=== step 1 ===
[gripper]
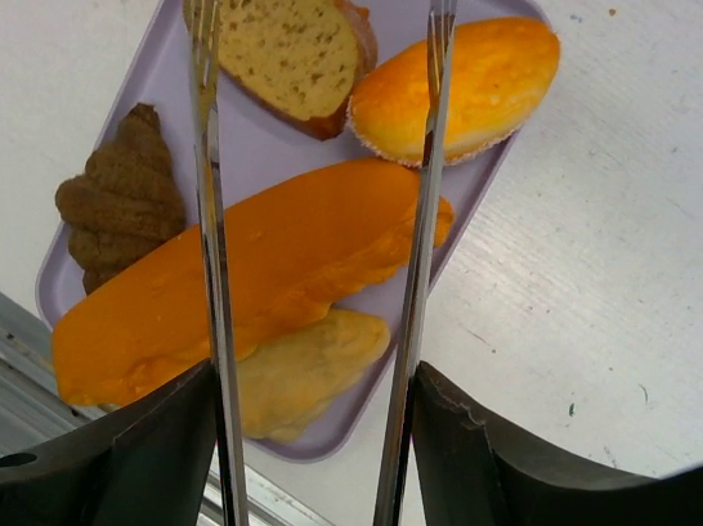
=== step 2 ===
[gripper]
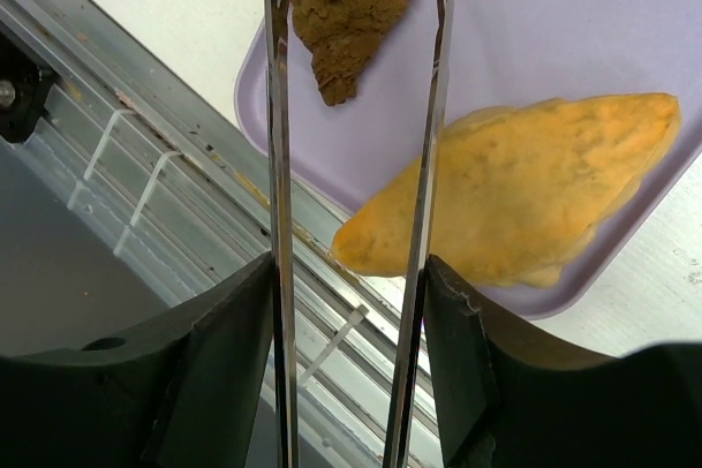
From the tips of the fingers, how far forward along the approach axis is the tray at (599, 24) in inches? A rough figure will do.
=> about 5 inches
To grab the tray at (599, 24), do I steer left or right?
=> right
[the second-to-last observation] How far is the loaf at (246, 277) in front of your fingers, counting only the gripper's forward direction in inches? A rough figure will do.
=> about 4 inches
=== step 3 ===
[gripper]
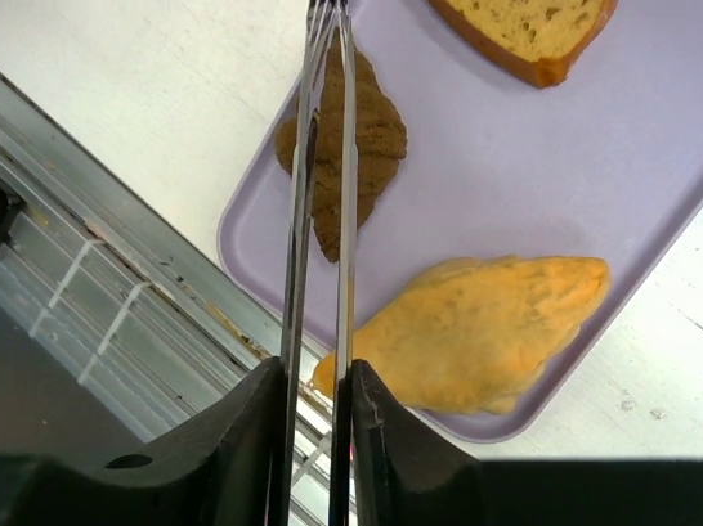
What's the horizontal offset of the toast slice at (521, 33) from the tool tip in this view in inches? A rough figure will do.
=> right 4 inches
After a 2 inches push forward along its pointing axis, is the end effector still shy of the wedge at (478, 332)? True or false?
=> true
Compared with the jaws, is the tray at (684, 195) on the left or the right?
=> right
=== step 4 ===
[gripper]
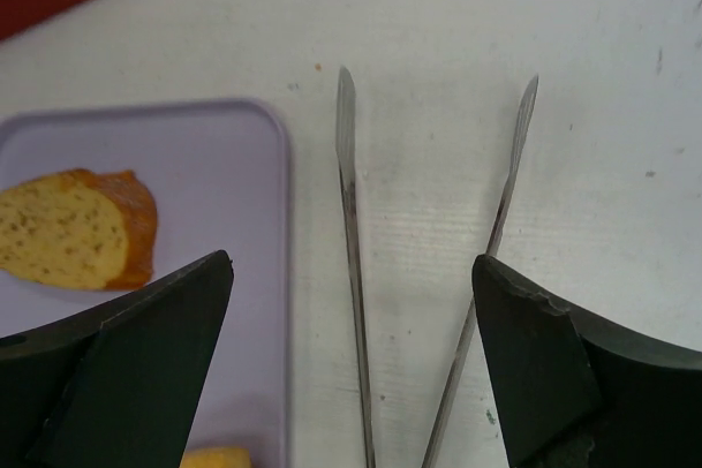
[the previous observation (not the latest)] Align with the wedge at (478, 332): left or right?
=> right
